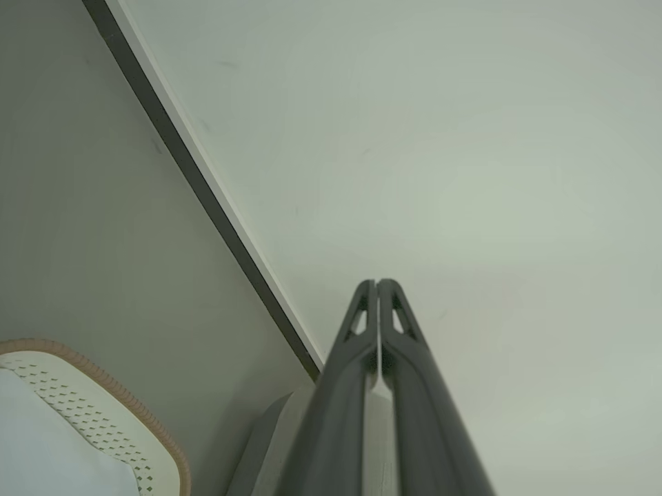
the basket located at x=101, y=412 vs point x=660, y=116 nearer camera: basket located at x=101, y=412
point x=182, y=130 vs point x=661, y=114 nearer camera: point x=661, y=114
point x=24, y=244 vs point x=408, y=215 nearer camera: point x=24, y=244
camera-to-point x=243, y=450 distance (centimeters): 70.8
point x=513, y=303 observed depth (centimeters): 71.9
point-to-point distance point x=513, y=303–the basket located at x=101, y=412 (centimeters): 74.8
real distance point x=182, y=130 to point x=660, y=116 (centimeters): 83.1
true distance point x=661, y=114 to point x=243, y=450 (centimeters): 99.1
